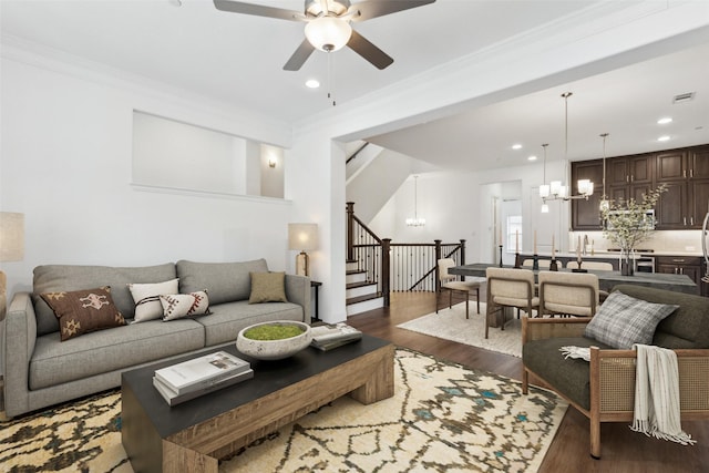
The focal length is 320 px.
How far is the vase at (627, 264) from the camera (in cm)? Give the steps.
Opposite edges: (626, 248), (626, 276)
Actual span ≈ 31.1 cm
Span in pixels = 276 − 248 = 28 px
Distance from the camera = focal length × actual span / span in pixels = 320 × 31.1 / 28 = 355.4 cm
